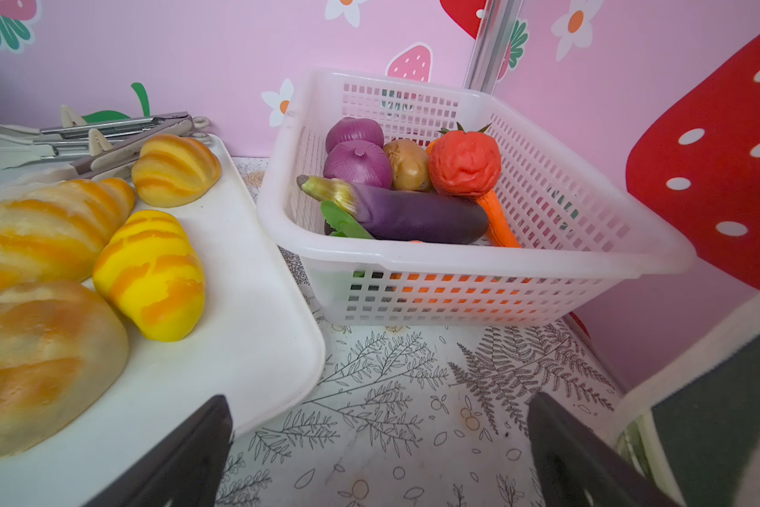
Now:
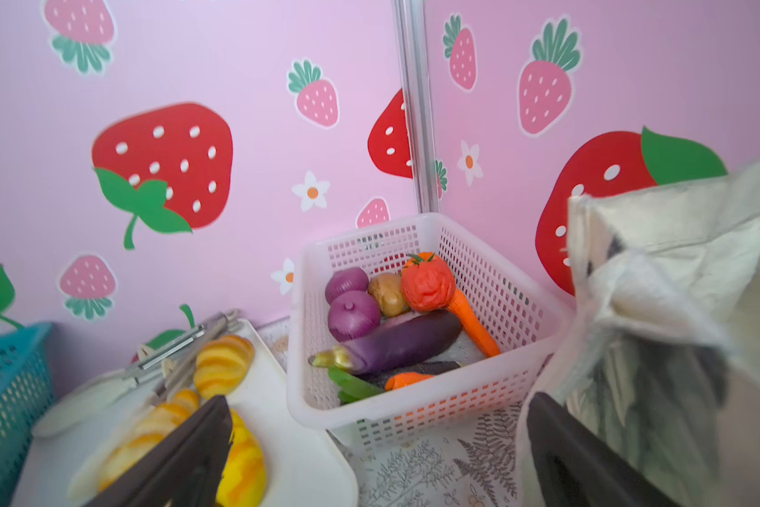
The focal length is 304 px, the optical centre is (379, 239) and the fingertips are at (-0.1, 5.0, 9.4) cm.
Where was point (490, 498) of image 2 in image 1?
[487, 417]
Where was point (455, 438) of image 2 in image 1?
[454, 341]
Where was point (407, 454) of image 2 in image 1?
[392, 340]
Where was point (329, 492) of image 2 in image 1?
[285, 345]
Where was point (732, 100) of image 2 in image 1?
out of view
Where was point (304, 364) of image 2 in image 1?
[291, 184]
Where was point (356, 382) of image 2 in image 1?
[358, 228]
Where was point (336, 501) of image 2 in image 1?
[293, 357]
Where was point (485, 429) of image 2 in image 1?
[492, 343]
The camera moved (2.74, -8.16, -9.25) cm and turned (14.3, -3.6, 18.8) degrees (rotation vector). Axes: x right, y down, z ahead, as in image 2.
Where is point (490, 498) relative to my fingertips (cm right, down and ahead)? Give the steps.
In image 1: (487, 417)
Lens distortion: small
With the camera's turn undone = (487, 417) rotated by (-14.3, 3.6, -18.8) degrees = (611, 483)
Parallax in x = 611 - 490 = 121 px
Pixels from centre = 611 - 379 = 232 px
Depth = (focal length * move right - pixels from centre * move ahead) / parallax = (304 * 2.74 - 232 * (-9.25)) / 121 = (832.96 - (-2146)) / 121 = 2978.96 / 121 = 24.6 cm
Right of the camera ~ 9.0 cm
Down from the camera ~ 19.7 cm
From the fingertips = (right, down, depth) - fingertips = (9.0, 19.7, 24.6) - (-0.1, 5.0, 9.4) = (9.1, 14.7, 15.2) cm
Between the fingers? no
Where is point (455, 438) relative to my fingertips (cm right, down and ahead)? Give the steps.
In image 1: (454, 341)
Lens distortion: small
With the camera's turn undone = (454, 341) rotated by (-14.3, 3.6, -18.8) degrees = (531, 398)
Parallax in x = 531 - 455 = 76 px
Pixels from centre = 531 - 379 = 152 px
Depth = (focal length * move right - pixels from centre * move ahead) / parallax = (304 * 2.74 - 152 * (-9.25)) / 76 = (832.96 - (-1406)) / 76 = 2238.96 / 76 = 29.5 cm
Right of the camera ~ 7.4 cm
Down from the camera ~ 18.1 cm
From the fingertips = (right, down, depth) - fingertips = (7.4, 18.1, 29.5) - (-0.1, 5.0, 9.4) = (7.5, 13.1, 20.1) cm
Between the fingers? no
